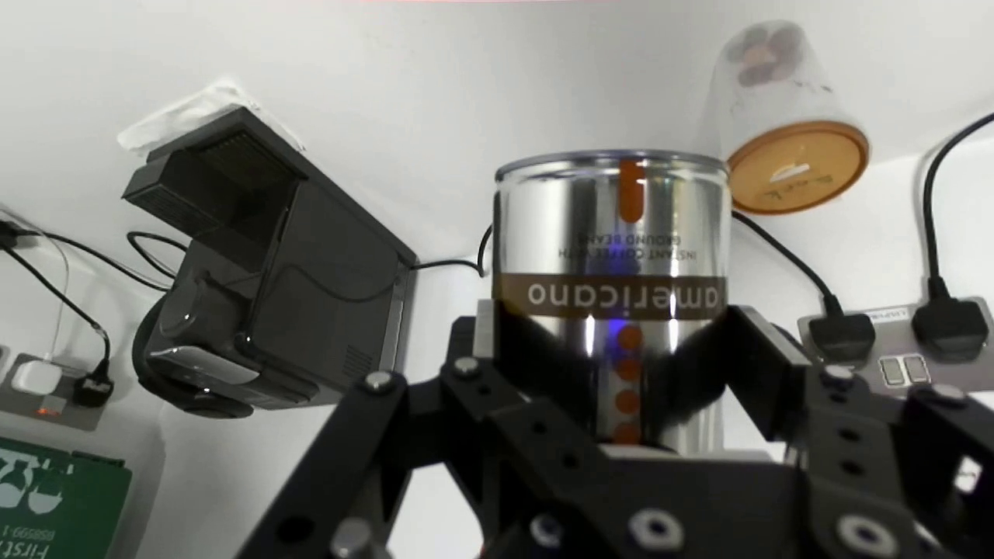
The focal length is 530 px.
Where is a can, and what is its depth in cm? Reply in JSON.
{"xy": [612, 218], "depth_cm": 13.9}
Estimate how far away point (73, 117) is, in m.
0.59
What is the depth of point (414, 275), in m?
0.83
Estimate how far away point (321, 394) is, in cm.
62.1
